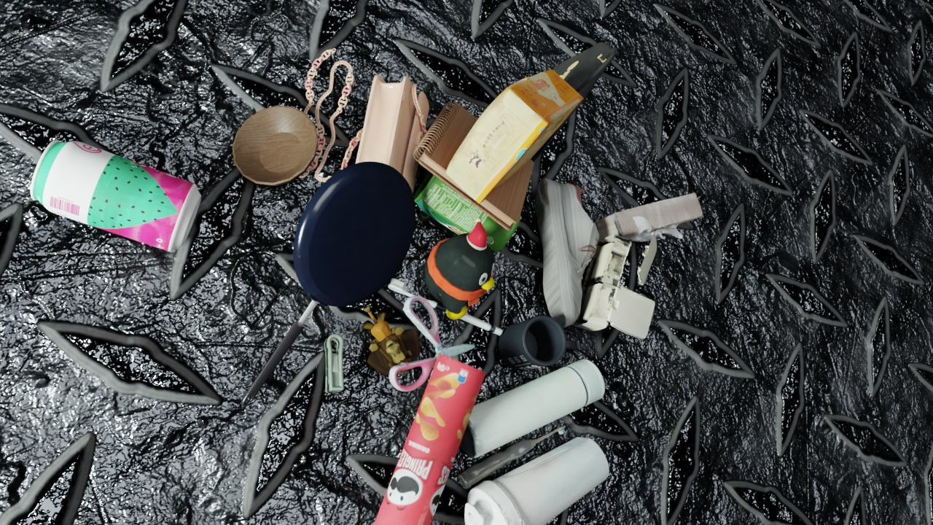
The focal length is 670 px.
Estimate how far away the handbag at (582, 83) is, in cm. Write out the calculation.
Edge pixels: (616, 49), (536, 142)
Real size ≈ 19.1 cm
Apparent size = √((616 − 536)² + (142 − 49)²) = 123 px
Distance = focal length × real size / apparent size = 670 × 19.1 / 123 = 104.0 cm
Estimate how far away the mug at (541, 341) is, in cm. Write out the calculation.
Edge pixels: (497, 344), (575, 345)
Real size ≈ 11.4 cm
Apparent size = √((575 − 497)² + (345 − 344)²) = 78 px
Distance = focal length × real size / apparent size = 670 × 11.4 / 78 = 97.9 cm
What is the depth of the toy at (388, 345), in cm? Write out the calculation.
Edge pixels: (384, 312), (384, 375)
Real size ≈ 8.4 cm
Apparent size = 375 − 312 = 63 px
Distance = focal length × real size / apparent size = 670 × 8.4 / 63 = 89.3 cm
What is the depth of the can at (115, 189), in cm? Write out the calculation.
Edge pixels: (36, 164), (193, 220)
Real size ≈ 19.8 cm
Apparent size = √((193 − 36)² + (220 − 164)²) = 167 px
Distance = focal length × real size / apparent size = 670 × 19.8 / 167 = 79.4 cm
